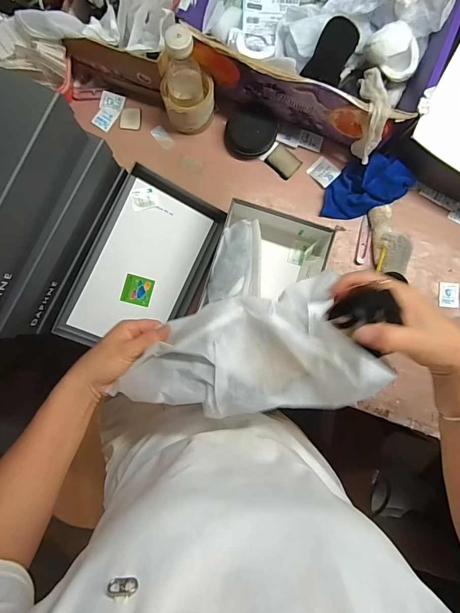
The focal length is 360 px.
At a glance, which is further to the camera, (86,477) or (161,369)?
(86,477)

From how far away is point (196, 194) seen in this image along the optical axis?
2.079 feet

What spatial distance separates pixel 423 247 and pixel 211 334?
1.643ft

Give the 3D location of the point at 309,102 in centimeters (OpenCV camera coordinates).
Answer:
(13.1, -33.9, 57.9)

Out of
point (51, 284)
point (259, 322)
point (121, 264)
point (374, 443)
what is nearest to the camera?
point (259, 322)

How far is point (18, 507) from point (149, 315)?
33.5 centimetres

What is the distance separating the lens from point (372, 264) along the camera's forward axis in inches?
25.73

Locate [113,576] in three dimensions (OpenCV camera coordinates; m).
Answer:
(-0.074, 0.169, 0.233)

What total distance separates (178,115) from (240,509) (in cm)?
58.9

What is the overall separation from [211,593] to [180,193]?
549mm

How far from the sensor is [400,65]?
58.9 cm

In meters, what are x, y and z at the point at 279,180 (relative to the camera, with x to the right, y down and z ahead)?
(0.093, -0.239, 0.666)

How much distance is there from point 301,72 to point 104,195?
1.274ft

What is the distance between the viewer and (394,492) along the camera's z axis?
1.159 metres

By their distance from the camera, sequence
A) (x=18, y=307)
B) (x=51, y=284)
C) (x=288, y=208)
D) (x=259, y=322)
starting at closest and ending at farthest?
(x=259, y=322) < (x=18, y=307) < (x=51, y=284) < (x=288, y=208)

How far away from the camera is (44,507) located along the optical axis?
1.233 feet

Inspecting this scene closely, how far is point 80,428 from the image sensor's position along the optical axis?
0.411 meters

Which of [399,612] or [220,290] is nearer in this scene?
[399,612]

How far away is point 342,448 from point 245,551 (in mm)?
974

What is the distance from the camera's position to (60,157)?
0.441 meters

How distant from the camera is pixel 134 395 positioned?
16.21 inches

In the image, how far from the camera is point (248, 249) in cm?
57.8
